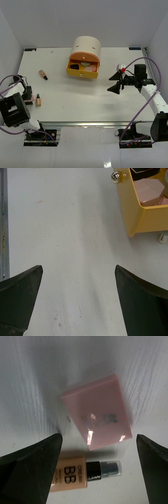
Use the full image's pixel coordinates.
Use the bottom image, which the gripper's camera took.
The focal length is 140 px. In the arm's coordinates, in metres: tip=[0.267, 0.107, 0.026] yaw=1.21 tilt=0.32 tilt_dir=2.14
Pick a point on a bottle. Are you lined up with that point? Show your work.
Bottle: at (83, 472)
Going straight down, the gripper lands at: (98, 436)
Offset right in the image ≈ -0.020 m
Offset up in the image ≈ -0.037 m
Image right, in the arm's axes = (cos(yaw), sin(yaw)) = (cos(1.21), sin(1.21)) = (0.353, 0.936)
Image up, in the arm's axes = (-sin(yaw), cos(yaw)) = (-0.936, 0.353)
Move = offset right × image right + offset up × image up = -0.020 × (0.353, 0.936) + (-0.037) × (-0.936, 0.353) = (0.028, -0.032) m
Target = tip + move = (0.267, 0.107) + (0.028, -0.032) = (0.295, 0.075) m
Length of the move = √(0.028² + (-0.032)²) = 0.043 m
Lined up (within 0.02 m)? 0.043 ≥ 0.02, so no
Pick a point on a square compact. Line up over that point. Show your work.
Square compact: at (97, 416)
Going straight down, the gripper lands at: (98, 436)
Offset right in the image ≈ -0.001 m
Offset up in the image ≈ 0.028 m
Image right, in the arm's axes = (cos(yaw), sin(yaw)) = (cos(1.21), sin(1.21)) = (0.353, 0.936)
Image up, in the arm's axes = (-sin(yaw), cos(yaw)) = (-0.936, 0.353)
Move = offset right × image right + offset up × image up = -0.001 × (0.353, 0.936) + 0.028 × (-0.936, 0.353) = (-0.027, 0.009) m
Target = tip + move = (0.267, 0.107) + (-0.027, 0.009) = (0.240, 0.116) m
Length of the move = √((-0.027)² + 0.009²) = 0.028 m
Lined up to begin with (within 0.02 m)? 0.028 ≥ 0.02, so no
